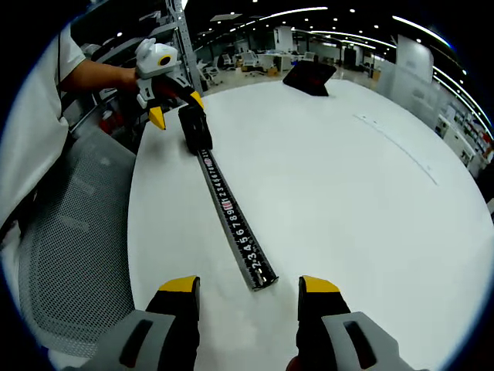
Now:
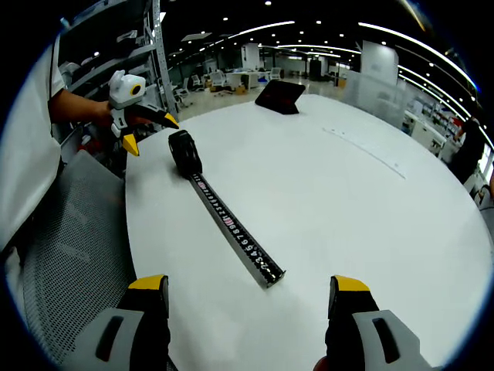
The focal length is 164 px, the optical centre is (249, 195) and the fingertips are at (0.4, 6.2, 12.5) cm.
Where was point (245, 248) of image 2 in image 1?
[238, 239]
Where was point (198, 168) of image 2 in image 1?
[208, 144]
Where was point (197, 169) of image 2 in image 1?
[207, 145]
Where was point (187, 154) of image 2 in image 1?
[194, 127]
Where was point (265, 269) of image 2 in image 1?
[257, 269]
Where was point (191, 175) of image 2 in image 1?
[200, 150]
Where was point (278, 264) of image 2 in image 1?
[272, 266]
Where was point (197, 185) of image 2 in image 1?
[203, 162]
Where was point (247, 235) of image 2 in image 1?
[244, 224]
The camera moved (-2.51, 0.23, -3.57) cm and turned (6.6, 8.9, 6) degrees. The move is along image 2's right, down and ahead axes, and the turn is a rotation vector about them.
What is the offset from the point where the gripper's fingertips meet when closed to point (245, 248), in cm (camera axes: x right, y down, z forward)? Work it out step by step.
In image 1: (238, 239)
Lens distortion: small
With the camera's turn undone = (238, 239) rotated by (-6.6, -8.9, -6) degrees = (217, 264)
Parallax in x = 217 - 245 = -28 px
Pixels from centre = 217 - 249 = -32 px
Depth = (focal length * move right - pixels from centre * move ahead) / parallax = (164 * (-2.51) - (-32) * (-3.57)) / (-28) = (-411.64 - 114.24) / (-28) = -525.88 / (-28) = 18.8 cm
Right of the camera ≈ -0.5 cm
Down from the camera ≈ 6.3 cm
Offset = (right, down, depth) - fingertips = (-0.5, 6.3, 18.8) - (0.4, 6.2, 12.5) = (-0.9, 0.1, 6.3) cm
If I closed now, would that point be between the fingertips? no
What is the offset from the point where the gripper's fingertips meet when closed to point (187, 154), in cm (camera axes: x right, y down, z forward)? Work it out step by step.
In image 1: (194, 127)
Lens distortion: small
With the camera's turn undone = (194, 127) rotated by (-6.6, -8.9, -6) degrees = (161, 152)
Parallax in x = 161 - 187 = -26 px
Pixels from centre = 161 - 249 = -88 px
Depth = (focal length * move right - pixels from centre * move ahead) / parallax = (164 * (-2.51) - (-88) * (-3.57)) / (-26) = (-411.64 - 314.16) / (-26) = -725.8 / (-26) = 27.9 cm
Right of the camera ≈ -11.4 cm
Down from the camera ≈ -7.7 cm
Offset = (right, down, depth) - fingertips = (-11.4, -7.7, 27.9) - (0.4, 6.2, 12.5) = (-11.8, -13.9, 15.4) cm
If I closed now, would that point be between the fingertips? no
